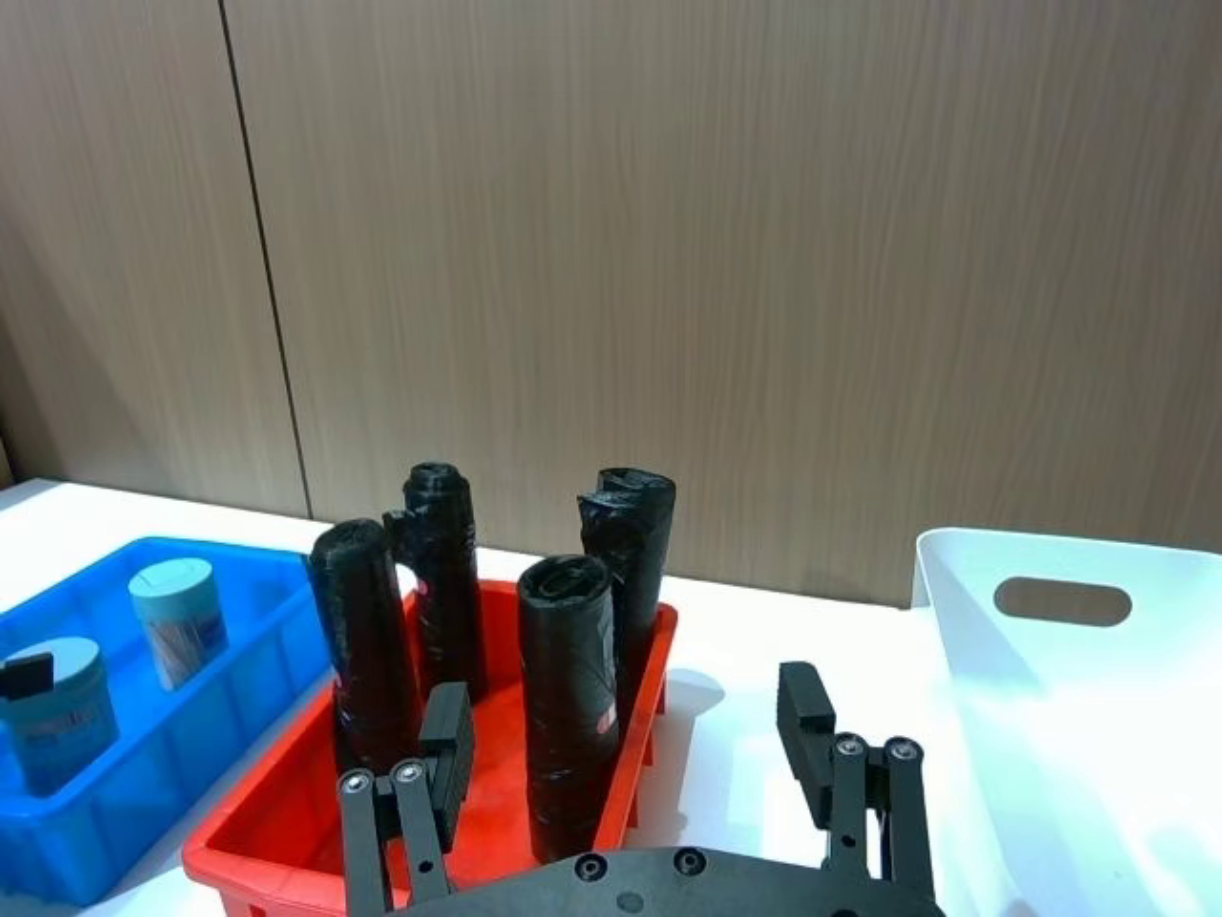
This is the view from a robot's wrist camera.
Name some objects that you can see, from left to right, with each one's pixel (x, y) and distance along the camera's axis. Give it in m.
1. round container: [58, 732], 0.395 m
2. blue plastic bin: [71, 845], 0.342 m
3. round container: [176, 604], 0.477 m
4. red plastic bin: [272, 847], 0.352 m
5. black plastic bag roll: [352, 572], 0.357 m
6. black plastic bag roll: [434, 535], 0.445 m
7. black plastic bag roll: [566, 608], 0.314 m
8. black plastic bag roll: [627, 522], 0.421 m
9. white plastic bin: [1096, 753], 0.445 m

